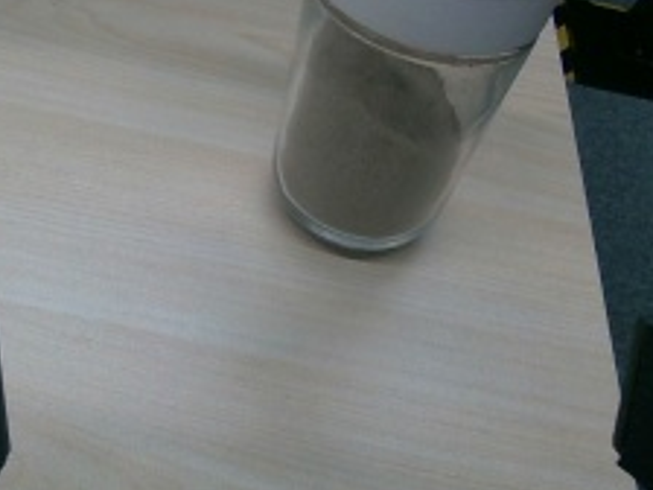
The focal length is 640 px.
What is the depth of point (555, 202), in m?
0.220
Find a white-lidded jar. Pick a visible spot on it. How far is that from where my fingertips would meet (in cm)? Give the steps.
Where the fingertips would meet: pixel (299, 325), depth ~ 11.2 cm
White-lidded jar: pixel (424, 7), depth ~ 13.0 cm
Ahead = object depth - fingertip depth = 13.0 - 11.2 = 1.8 cm
Right of the fingertips ~ 2.7 cm
Down from the fingertips ~ -6.5 cm
Straight-line distance = sqrt(ahead**2 + right**2 + down**2) = sqrt(1.8**2 + 2.7**2 + (-6.5)**2) = 7.3 cm
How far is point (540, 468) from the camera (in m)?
0.164
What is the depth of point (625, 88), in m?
1.038
